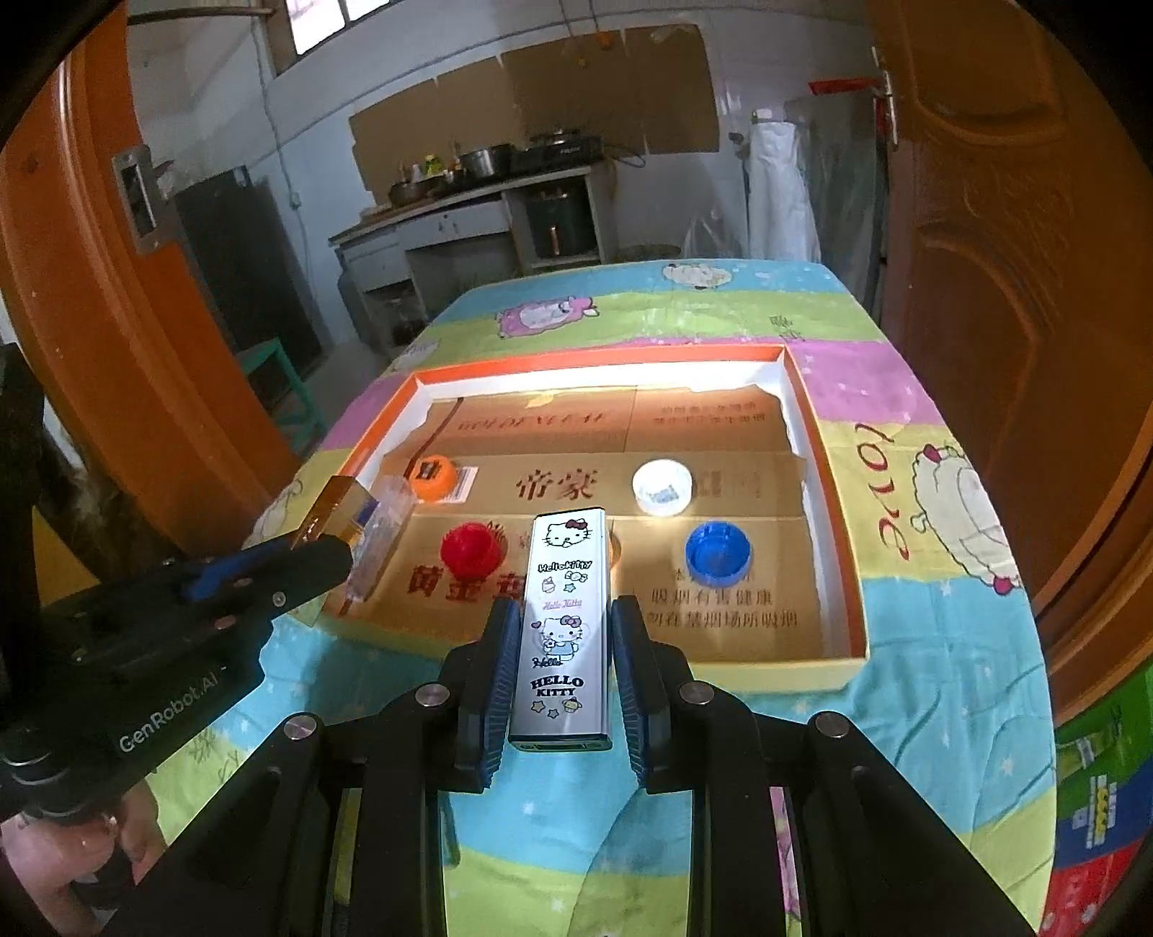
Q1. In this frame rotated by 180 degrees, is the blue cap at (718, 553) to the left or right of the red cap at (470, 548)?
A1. Left

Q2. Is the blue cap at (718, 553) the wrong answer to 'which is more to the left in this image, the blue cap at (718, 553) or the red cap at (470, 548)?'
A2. Yes

